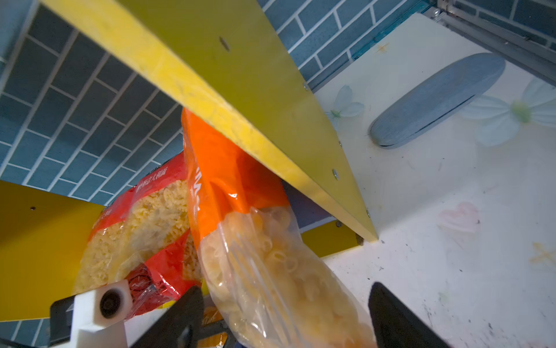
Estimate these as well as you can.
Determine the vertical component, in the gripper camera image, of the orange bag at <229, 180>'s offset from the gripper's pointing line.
Up by 1.2 inches
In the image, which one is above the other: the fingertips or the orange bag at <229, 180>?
The orange bag at <229, 180>
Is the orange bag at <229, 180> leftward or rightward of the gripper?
Left
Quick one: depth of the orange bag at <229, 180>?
5.0 inches
